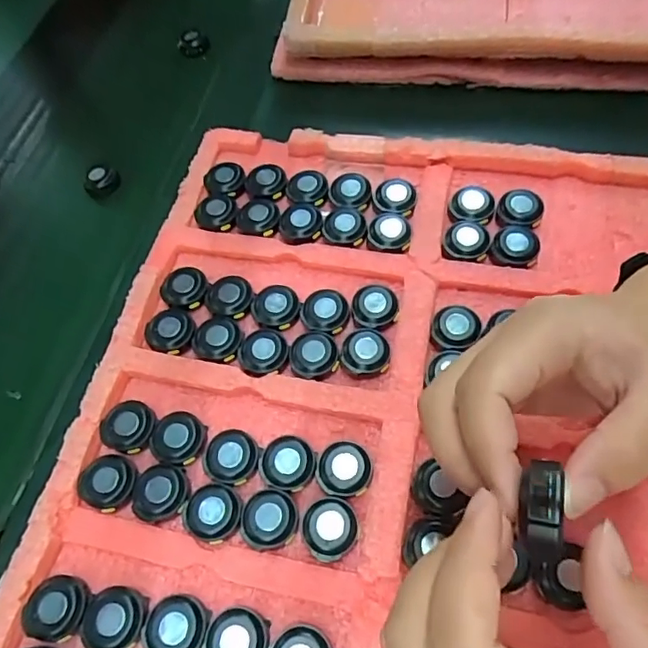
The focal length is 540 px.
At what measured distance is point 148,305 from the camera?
0.346 meters

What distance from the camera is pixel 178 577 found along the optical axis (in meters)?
0.280

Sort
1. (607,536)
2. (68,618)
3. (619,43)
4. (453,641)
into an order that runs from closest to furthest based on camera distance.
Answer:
(453,641) → (607,536) → (68,618) → (619,43)

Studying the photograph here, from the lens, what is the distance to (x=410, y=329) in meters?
0.328

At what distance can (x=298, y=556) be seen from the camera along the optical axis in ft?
0.916

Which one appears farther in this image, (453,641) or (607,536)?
(607,536)

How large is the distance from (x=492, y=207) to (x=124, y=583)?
1.039ft

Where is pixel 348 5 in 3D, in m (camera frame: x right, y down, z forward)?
(0.021, -0.277, 0.468)

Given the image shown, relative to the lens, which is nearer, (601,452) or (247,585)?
(601,452)

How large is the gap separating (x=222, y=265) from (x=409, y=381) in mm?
155

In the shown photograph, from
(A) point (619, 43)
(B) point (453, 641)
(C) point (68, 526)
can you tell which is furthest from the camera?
(A) point (619, 43)

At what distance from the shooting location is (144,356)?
331 millimetres

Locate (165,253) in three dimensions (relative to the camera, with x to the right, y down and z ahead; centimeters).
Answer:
(-10.9, -4.8, 36.9)

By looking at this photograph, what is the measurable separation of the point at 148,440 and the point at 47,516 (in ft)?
0.209

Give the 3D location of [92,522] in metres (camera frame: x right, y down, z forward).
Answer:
(-0.126, 0.108, 0.293)

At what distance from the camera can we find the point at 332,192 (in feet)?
1.261

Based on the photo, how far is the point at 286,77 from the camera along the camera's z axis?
1.559 ft

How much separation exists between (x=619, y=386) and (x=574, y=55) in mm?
329

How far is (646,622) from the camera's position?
0.465 ft

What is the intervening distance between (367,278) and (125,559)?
0.217m

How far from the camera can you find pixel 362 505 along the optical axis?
29.1cm

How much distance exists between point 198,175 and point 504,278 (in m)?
0.234

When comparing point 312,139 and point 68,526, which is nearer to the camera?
point 68,526
